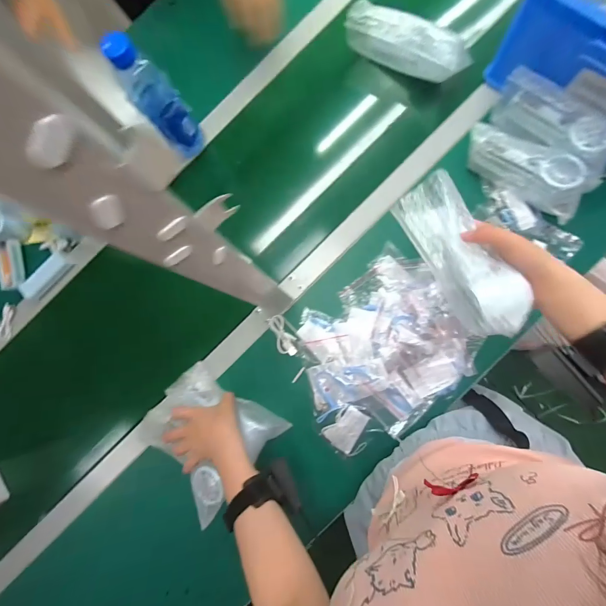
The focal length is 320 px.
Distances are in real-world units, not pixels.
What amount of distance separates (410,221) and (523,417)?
31.0 centimetres

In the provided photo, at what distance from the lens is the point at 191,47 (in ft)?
1.88

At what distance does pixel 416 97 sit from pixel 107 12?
0.88 metres

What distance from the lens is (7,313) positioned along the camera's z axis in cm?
62.2

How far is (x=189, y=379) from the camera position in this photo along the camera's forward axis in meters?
0.54

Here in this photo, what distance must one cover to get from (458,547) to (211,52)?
2.559 ft

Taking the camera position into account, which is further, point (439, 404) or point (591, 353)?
point (439, 404)

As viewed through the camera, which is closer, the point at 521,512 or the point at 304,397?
the point at 521,512

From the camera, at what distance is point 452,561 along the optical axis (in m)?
0.18

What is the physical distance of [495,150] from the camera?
0.49m

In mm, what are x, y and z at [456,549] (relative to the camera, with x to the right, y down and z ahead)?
(88, 142, 182)

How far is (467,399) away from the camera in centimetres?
52.3

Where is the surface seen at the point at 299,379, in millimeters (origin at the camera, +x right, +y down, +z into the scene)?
(-6, 130, 538)

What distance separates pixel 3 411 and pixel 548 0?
56.26 inches

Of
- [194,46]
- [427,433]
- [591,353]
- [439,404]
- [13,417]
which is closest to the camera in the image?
[591,353]

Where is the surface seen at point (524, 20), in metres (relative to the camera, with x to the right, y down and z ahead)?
(0.315, -0.401, 0.450)

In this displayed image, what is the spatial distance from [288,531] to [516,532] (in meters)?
0.27

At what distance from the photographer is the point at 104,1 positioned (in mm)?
848

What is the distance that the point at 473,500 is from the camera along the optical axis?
0.20 meters

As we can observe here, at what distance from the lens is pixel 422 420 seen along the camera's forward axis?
19.64 inches

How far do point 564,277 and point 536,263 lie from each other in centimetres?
2.8

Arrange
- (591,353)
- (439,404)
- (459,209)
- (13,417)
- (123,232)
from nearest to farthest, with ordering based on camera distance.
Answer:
1. (123,232)
2. (591,353)
3. (459,209)
4. (439,404)
5. (13,417)

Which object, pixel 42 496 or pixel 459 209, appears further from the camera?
pixel 42 496
